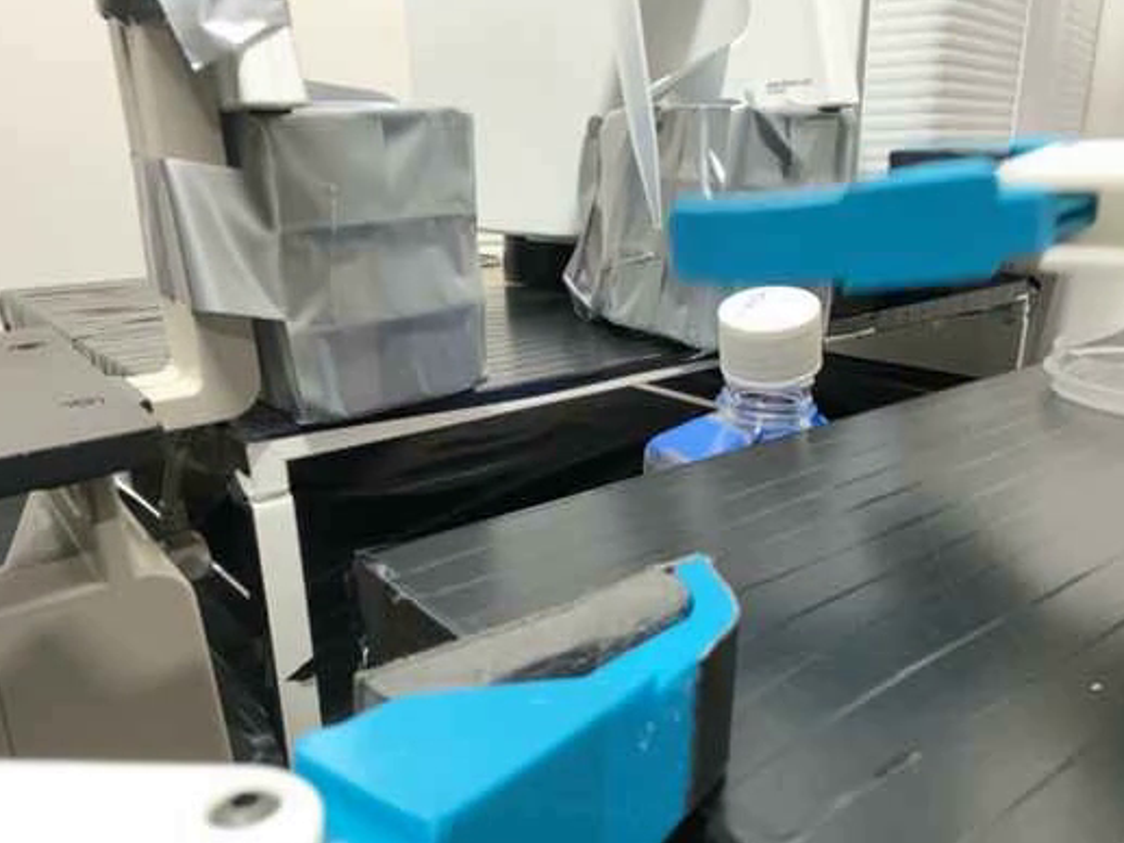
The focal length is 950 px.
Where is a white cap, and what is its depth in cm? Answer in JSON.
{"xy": [768, 324], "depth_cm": 36.2}
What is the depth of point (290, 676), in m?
0.370
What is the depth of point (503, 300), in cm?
60.3
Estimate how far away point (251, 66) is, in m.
0.292
